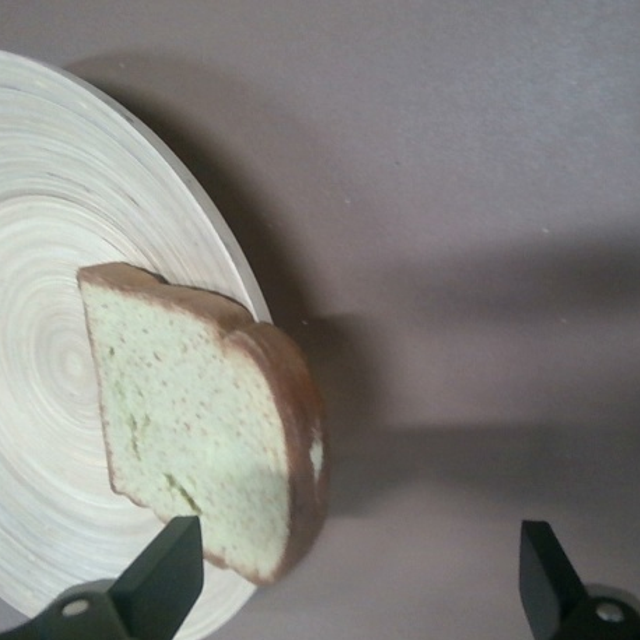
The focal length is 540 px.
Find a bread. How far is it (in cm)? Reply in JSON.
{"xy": [203, 433], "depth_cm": 20.9}
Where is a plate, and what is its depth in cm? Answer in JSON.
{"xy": [35, 280], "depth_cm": 28.6}
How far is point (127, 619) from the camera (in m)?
0.112
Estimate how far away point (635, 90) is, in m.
0.180
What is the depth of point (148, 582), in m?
0.118
